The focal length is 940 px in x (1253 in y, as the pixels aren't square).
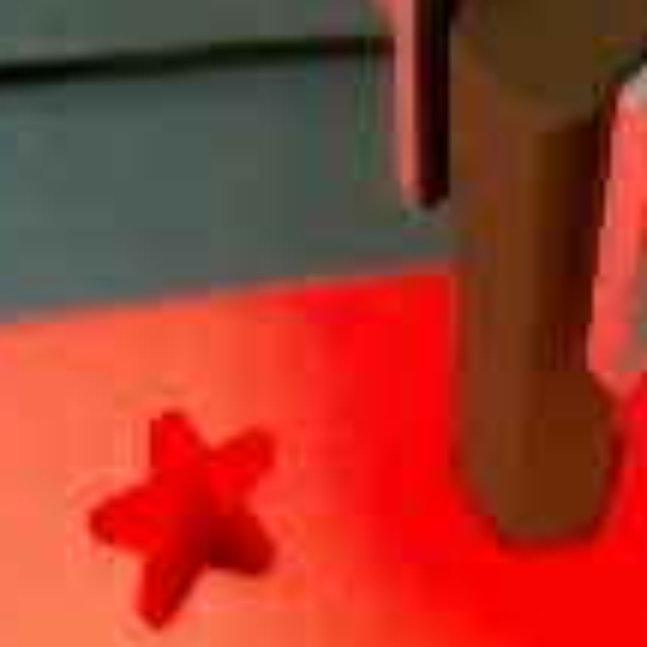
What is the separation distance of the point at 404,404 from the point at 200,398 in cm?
4.3

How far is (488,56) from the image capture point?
0.125 m

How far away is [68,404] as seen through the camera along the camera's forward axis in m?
0.210

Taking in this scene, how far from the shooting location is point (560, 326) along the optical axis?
139mm

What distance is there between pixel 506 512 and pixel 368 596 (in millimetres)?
29

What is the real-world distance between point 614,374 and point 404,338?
0.081 metres

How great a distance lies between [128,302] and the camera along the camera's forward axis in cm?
29.2

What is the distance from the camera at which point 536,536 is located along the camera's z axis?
0.172 metres

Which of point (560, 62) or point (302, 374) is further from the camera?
point (302, 374)

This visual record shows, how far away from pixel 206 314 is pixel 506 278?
0.096 meters

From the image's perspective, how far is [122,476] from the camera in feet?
0.652

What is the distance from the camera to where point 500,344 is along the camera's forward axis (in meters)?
0.147

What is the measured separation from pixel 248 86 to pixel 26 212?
78 mm

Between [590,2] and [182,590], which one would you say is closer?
[590,2]

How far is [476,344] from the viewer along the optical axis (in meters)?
0.154

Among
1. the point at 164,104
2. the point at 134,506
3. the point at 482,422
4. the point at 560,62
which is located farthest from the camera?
the point at 164,104

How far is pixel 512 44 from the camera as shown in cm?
12.6

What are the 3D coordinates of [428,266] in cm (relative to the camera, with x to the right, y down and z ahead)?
(3.2, -1.3, 28.3)

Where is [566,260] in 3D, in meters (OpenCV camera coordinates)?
(0.035, -0.007, 0.132)

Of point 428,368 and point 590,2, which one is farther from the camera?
point 428,368

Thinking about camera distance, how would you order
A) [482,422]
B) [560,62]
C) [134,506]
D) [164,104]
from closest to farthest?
[560,62] → [482,422] → [134,506] → [164,104]

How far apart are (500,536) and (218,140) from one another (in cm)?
17.7

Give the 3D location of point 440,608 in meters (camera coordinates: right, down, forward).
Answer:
(0.022, 0.040, 0.173)
